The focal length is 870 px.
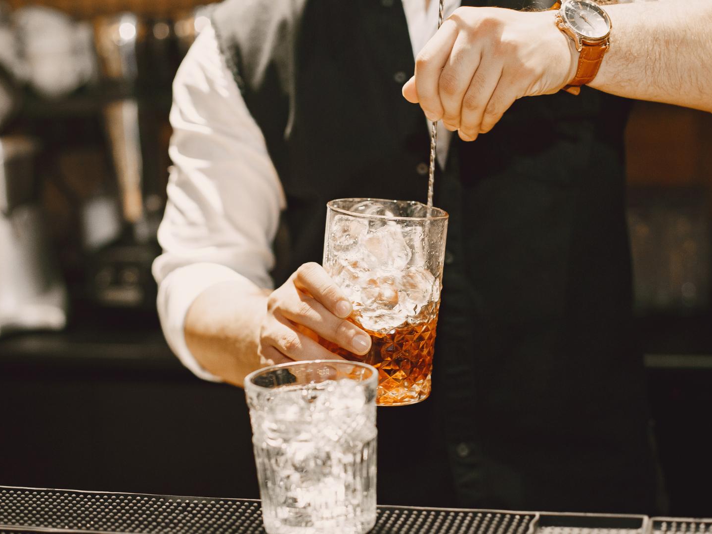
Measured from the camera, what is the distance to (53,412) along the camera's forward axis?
2470 millimetres

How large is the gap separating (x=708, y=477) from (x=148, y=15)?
2.15m

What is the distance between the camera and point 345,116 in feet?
4.64

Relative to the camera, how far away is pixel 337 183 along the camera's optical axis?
4.62ft

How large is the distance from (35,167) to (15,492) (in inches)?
76.2

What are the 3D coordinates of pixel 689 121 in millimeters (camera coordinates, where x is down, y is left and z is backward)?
(-491, -1125, -2906)

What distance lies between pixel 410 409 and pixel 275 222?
0.39 m

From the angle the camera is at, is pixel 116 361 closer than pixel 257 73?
No

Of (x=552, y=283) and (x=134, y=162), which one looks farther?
(x=134, y=162)

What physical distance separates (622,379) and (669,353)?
879mm

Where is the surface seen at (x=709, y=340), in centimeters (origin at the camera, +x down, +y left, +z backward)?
(20, -96, -235)

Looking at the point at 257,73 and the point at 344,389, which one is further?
the point at 257,73

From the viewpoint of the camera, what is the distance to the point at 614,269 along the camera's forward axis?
1.45 m

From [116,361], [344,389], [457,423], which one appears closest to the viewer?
[344,389]

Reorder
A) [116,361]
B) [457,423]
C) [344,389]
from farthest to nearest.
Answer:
[116,361] > [457,423] > [344,389]

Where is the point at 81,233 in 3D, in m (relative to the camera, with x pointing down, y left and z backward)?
(-0.11, 0.91, -2.91)

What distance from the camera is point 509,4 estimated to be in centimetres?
132

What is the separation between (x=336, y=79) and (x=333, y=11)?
0.11m

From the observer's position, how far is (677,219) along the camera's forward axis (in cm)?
258

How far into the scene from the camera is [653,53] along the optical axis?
43.4 inches

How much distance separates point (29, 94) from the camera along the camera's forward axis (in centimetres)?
266

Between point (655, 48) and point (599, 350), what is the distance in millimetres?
545

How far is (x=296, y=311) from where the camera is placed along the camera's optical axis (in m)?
0.92
